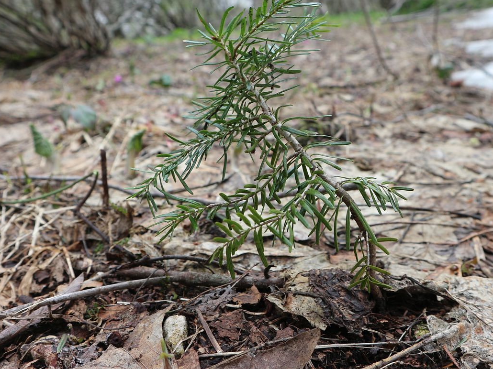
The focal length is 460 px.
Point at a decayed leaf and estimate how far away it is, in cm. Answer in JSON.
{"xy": [124, 364], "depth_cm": 28.3}
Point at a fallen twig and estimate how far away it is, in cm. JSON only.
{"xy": [203, 278], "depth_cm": 34.2}
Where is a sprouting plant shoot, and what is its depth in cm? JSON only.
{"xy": [268, 144], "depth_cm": 29.1}
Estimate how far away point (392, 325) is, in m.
0.312
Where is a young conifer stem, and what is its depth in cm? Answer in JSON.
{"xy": [307, 158], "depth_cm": 27.8}
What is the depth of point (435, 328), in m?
0.307
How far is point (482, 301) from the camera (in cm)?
33.3
